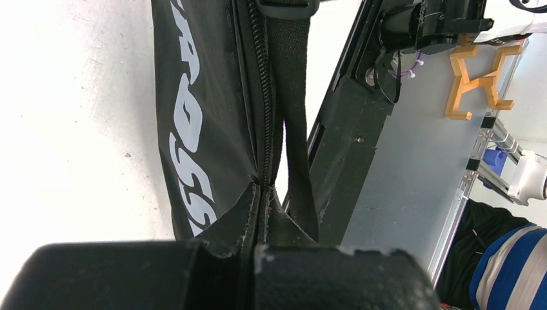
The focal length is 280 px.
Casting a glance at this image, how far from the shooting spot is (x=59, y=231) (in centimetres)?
27.5

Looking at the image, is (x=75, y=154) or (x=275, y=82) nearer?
(x=275, y=82)

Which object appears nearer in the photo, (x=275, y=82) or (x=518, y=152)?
(x=275, y=82)

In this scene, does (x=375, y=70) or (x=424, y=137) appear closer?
(x=375, y=70)

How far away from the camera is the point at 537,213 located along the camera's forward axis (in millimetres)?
1090

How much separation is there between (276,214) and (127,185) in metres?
0.255

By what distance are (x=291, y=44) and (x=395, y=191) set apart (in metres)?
0.545

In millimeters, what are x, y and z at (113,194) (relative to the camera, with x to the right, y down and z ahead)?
(-169, 38, 295)

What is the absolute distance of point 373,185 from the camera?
1.734ft

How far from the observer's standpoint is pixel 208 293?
1.79 inches

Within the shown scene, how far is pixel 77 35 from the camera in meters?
0.254

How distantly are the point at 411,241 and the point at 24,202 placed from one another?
0.697m

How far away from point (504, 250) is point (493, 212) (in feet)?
0.568

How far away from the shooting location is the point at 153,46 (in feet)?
0.877

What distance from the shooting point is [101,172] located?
0.935ft

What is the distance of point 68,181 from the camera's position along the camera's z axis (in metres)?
0.271

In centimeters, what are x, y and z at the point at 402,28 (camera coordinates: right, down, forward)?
(19.8, -19.8, 41.9)
